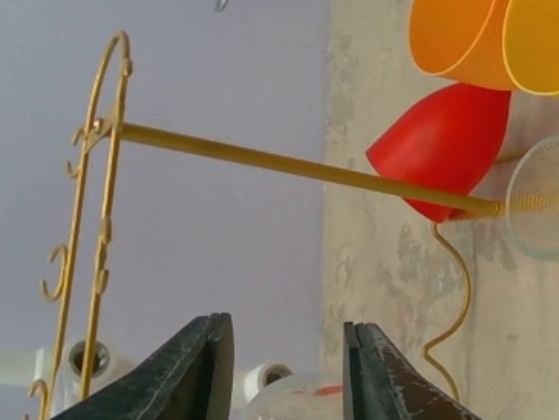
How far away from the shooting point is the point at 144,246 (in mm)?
752

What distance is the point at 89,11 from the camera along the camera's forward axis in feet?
2.602

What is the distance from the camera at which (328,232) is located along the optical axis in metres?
0.821

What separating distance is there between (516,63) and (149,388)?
10.74 inches

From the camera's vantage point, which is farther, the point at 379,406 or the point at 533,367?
the point at 533,367

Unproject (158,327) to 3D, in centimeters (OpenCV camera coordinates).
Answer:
(-13.3, 13.0, 73.6)

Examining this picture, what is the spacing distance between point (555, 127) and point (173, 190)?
0.442 metres

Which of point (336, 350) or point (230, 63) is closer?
point (336, 350)

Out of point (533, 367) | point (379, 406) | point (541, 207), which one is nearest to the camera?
point (379, 406)

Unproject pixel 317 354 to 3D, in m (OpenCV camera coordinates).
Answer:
(0.047, 0.177, 0.798)

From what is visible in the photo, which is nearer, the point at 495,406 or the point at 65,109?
the point at 495,406

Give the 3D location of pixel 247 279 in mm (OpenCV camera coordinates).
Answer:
(-37, 84, 790)

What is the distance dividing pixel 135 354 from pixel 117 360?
0.239 metres

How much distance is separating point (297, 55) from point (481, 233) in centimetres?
43.6

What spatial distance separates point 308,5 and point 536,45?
0.643 m

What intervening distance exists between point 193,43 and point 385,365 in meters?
0.777

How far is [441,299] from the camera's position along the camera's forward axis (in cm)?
59.3

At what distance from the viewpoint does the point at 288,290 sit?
806mm

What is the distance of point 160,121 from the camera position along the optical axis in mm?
796

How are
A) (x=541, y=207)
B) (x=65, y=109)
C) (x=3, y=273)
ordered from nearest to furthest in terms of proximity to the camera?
(x=541, y=207) → (x=3, y=273) → (x=65, y=109)

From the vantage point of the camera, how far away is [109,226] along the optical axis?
0.315 metres

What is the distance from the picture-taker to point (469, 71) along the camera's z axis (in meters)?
0.358

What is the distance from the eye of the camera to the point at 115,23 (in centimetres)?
80.3
